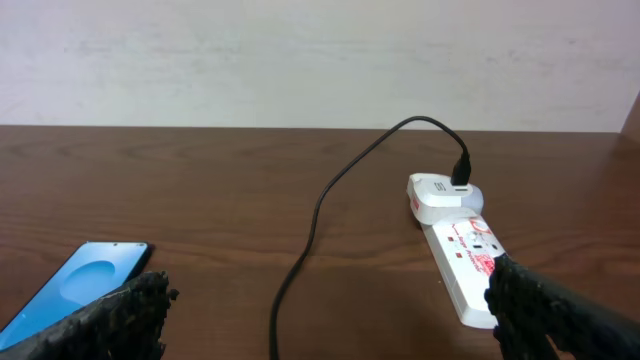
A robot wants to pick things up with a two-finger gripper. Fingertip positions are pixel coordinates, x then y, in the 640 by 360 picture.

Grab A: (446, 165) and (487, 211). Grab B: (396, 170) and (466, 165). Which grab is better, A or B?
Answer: A

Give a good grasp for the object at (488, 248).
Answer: [[411, 222], [484, 214]]

